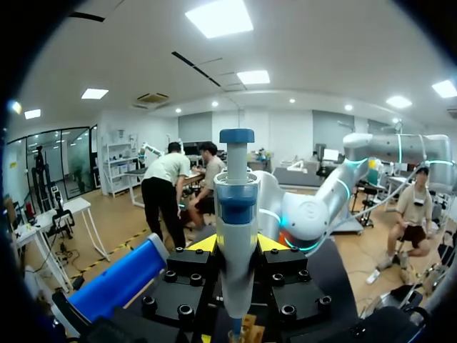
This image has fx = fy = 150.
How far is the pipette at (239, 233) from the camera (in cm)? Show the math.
Physical size ~ 3.0 cm
Endpoints: (216, 233), (257, 233)
Apparent size = 257 - 216 = 41 px
Distance = focal length * physical size / apparent size = 150 * 3.0 / 41 = 11.0 cm
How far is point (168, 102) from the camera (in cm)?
391.7
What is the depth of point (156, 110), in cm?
413.4
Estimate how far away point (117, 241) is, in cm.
154.9
